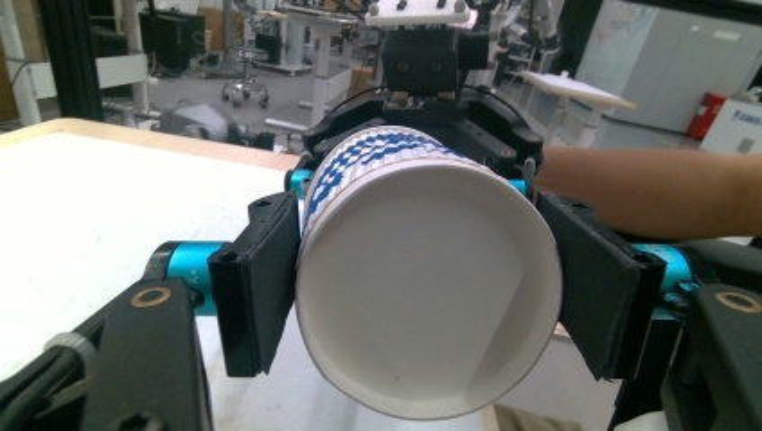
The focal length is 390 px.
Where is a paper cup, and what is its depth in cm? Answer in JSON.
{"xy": [430, 275], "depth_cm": 8.4}
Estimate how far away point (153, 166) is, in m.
0.460
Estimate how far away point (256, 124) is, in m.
2.679
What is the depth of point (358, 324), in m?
0.085
